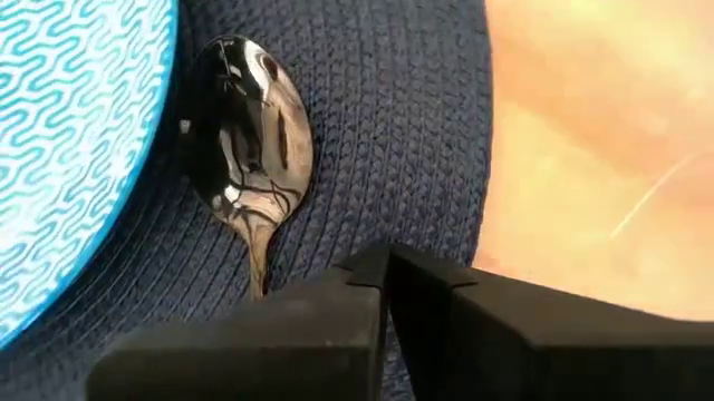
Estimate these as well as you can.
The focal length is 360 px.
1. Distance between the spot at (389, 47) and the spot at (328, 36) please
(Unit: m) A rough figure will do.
It's about 0.02 metres.
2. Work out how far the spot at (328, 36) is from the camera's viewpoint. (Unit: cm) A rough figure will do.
Roughly 11 centimetres from the viewpoint.
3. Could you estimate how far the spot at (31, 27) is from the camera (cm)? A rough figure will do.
About 11 centimetres from the camera.
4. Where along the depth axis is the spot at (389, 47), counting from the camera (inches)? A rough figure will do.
Its depth is about 4 inches.
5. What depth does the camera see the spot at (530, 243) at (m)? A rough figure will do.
About 0.12 metres from the camera.
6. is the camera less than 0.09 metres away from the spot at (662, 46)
no
